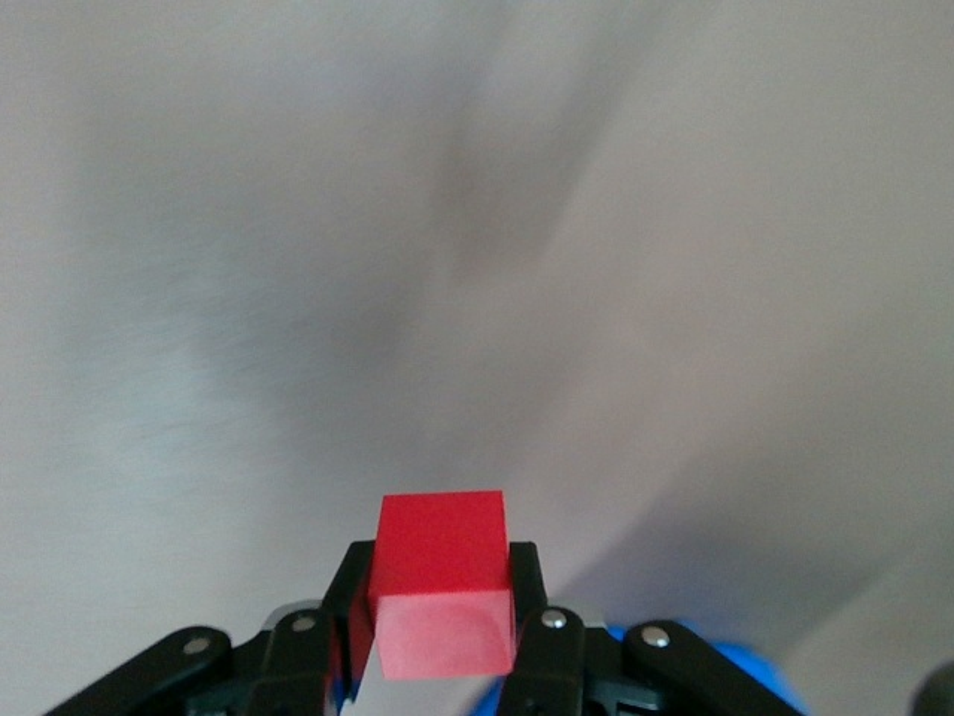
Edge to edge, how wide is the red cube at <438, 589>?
34 millimetres
